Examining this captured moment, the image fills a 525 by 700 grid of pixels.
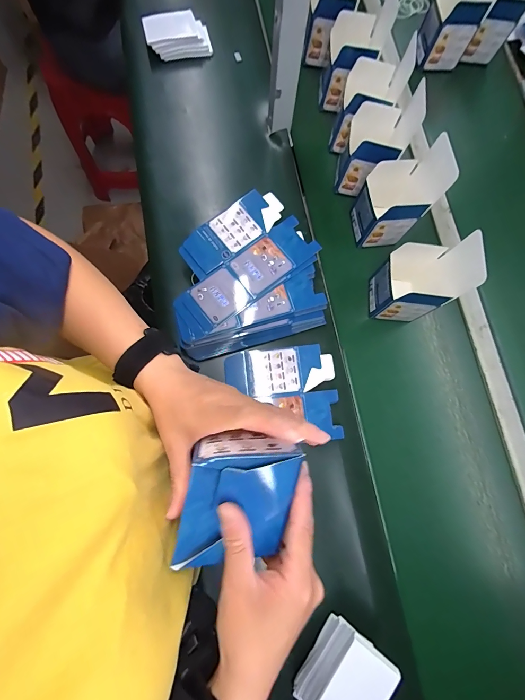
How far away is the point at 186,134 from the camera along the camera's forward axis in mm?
635

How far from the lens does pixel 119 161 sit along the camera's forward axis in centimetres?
136.2

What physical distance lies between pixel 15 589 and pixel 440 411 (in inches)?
23.45

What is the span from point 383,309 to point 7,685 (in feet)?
1.830

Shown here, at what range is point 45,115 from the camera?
1350 millimetres

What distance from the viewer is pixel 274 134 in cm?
63.4

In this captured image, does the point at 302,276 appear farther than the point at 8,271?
Yes

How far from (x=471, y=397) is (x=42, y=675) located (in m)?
0.627

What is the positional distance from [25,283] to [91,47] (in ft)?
3.118

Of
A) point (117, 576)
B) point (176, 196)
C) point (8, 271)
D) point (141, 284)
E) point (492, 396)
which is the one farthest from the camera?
point (141, 284)

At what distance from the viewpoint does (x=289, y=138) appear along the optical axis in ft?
2.073

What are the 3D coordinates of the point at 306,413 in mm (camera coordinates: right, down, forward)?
(72, 104, 520)

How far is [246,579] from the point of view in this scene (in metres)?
0.215

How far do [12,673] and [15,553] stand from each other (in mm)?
46

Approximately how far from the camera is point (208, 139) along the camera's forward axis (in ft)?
2.119

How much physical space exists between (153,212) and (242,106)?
289mm

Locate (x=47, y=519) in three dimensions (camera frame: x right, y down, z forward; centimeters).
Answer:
(-10.7, 8.4, 15.8)

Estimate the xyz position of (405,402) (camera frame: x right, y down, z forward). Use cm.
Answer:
(26.5, 9.7, 59.0)

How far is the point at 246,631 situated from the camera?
0.205 m

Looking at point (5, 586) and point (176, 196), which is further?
point (176, 196)

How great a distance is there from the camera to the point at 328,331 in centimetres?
57.9

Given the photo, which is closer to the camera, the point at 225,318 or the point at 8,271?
the point at 8,271

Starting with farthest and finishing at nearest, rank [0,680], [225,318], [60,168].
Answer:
1. [60,168]
2. [225,318]
3. [0,680]
